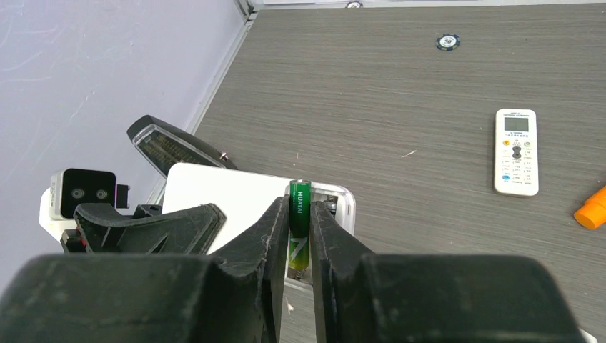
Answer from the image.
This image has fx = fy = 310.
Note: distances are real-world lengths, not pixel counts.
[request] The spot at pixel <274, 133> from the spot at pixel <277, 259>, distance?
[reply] 49.2cm
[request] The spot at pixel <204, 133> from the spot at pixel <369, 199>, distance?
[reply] 36.9cm
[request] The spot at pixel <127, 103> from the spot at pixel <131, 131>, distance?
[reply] 22.5cm
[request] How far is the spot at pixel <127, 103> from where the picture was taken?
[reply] 57.9cm
